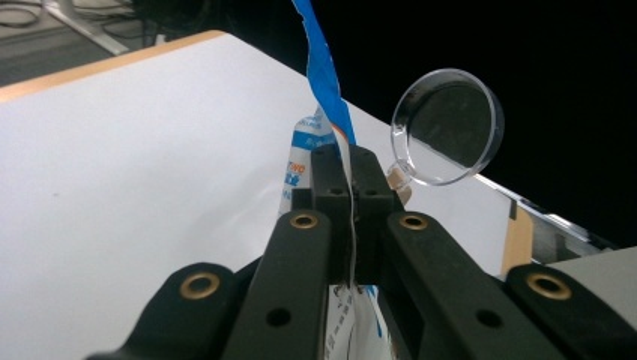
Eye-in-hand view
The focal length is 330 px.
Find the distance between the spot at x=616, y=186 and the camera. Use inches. About 43.2 in
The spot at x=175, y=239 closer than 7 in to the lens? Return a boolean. False
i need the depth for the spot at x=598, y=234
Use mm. About 1311 mm
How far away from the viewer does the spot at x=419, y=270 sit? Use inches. About 2.4 in
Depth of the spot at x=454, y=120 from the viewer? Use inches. About 9.0 in
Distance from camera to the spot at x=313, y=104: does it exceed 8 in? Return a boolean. True
